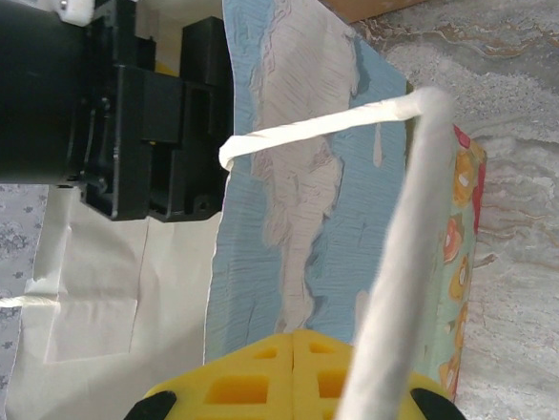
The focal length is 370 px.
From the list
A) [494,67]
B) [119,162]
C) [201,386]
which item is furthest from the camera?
[494,67]

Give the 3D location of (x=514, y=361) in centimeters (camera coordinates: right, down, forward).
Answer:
(17.0, 10.9, 26.3)

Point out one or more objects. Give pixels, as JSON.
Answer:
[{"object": "white string handle", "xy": [402, 256]}, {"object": "printed bag wall", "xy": [306, 190]}]

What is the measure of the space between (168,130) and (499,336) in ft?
0.918

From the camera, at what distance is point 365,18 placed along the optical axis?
399 millimetres

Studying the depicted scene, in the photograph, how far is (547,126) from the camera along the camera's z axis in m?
0.270

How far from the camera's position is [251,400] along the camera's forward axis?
0.233 feet

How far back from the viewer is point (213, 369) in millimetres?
72

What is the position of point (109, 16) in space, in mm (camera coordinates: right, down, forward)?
(-48, -55, 106)

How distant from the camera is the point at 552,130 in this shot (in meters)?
0.267

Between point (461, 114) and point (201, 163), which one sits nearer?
point (201, 163)

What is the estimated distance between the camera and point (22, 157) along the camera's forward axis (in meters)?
0.110

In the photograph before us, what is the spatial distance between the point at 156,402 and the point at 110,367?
0.552 feet

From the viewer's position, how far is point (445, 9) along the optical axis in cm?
33.8

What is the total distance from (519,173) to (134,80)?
0.284 metres

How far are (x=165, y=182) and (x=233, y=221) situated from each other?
0.031 m

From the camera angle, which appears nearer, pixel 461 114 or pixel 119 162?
pixel 119 162

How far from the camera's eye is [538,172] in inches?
10.61
